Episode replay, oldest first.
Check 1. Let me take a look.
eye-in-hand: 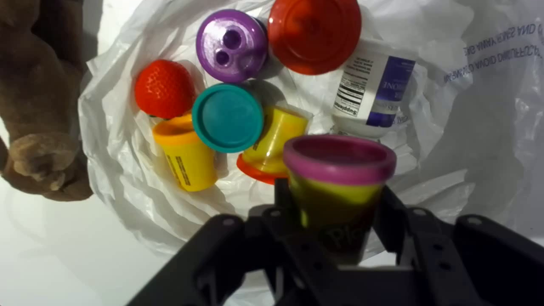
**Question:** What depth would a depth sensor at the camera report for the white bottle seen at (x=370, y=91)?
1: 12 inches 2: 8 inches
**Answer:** 2

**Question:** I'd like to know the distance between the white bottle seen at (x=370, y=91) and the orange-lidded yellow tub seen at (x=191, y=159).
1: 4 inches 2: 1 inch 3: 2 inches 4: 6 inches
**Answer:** 4

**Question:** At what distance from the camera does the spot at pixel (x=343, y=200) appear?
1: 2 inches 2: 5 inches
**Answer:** 2

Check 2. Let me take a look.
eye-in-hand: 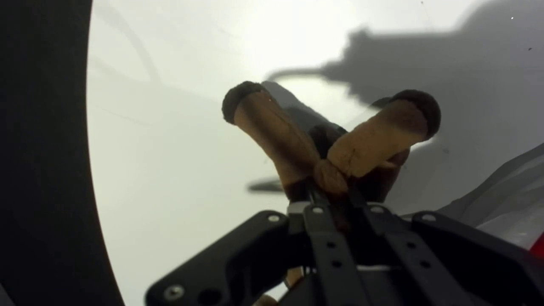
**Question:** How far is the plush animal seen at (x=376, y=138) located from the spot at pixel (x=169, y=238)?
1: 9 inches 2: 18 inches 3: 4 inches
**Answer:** 1

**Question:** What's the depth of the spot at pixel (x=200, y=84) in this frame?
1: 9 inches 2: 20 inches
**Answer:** 1

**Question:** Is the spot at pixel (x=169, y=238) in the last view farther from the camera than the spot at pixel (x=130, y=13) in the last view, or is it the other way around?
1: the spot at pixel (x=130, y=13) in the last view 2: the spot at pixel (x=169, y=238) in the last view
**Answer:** 2

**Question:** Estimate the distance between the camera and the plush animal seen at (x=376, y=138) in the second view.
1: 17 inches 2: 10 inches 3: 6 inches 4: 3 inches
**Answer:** 3

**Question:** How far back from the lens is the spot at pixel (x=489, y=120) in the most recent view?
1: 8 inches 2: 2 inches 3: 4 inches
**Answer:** 1

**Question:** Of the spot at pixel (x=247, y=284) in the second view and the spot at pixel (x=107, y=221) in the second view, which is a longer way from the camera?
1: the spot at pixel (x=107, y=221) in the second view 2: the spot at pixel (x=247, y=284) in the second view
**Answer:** 1

